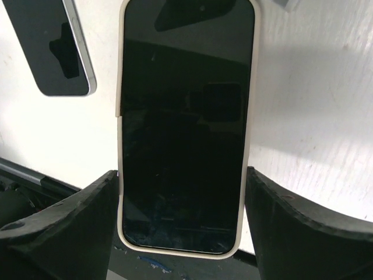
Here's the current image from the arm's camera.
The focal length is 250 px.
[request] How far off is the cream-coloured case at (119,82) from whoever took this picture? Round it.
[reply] 14 cm
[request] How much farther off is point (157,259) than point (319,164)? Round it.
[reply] 13 cm
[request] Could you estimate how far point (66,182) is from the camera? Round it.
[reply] 30 cm
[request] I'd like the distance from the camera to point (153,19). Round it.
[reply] 13 cm
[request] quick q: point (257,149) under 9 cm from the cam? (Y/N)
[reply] N
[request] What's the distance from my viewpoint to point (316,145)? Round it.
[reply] 15 cm
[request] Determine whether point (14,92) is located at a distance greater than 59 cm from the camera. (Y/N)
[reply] N
